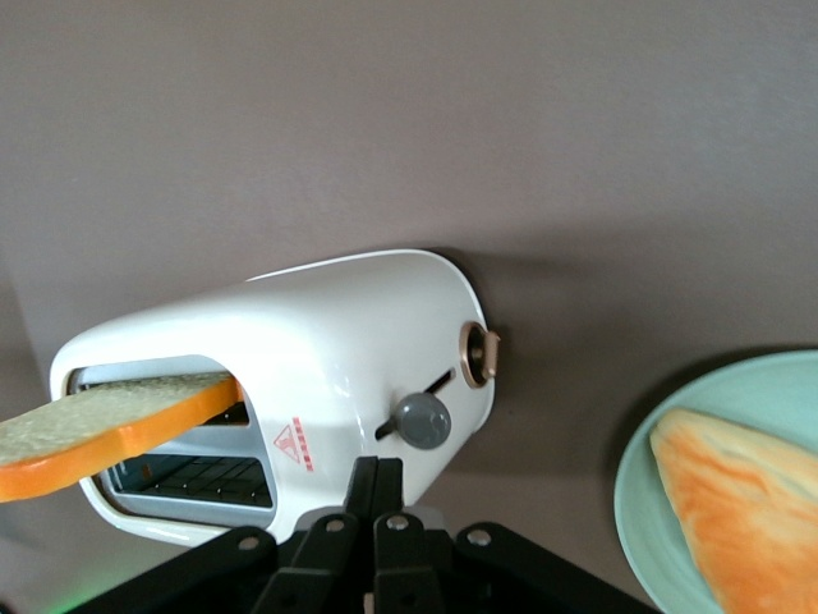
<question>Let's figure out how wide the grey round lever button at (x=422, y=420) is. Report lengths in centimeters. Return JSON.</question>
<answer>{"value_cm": 2.4}</answer>
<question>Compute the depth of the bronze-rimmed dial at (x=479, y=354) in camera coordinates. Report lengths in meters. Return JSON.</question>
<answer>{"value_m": 0.284}</answer>
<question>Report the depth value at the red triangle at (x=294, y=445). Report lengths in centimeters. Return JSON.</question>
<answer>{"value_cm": 20.2}</answer>
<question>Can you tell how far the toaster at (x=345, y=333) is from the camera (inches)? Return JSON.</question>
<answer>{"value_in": 8.0}</answer>
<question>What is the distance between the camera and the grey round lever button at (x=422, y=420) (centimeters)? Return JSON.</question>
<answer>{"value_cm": 19.5}</answer>
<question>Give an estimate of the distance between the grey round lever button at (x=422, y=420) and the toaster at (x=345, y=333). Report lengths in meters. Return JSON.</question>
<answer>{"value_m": 0.047}</answer>
